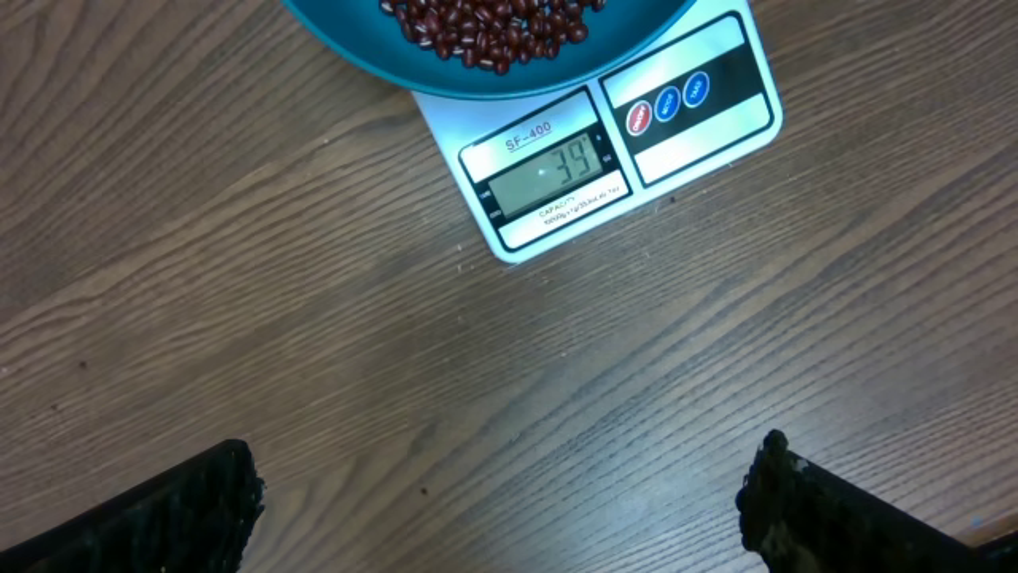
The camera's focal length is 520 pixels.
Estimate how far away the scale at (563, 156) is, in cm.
24.4
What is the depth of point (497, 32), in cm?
20.5
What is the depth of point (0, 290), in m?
0.289
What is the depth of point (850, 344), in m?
0.277
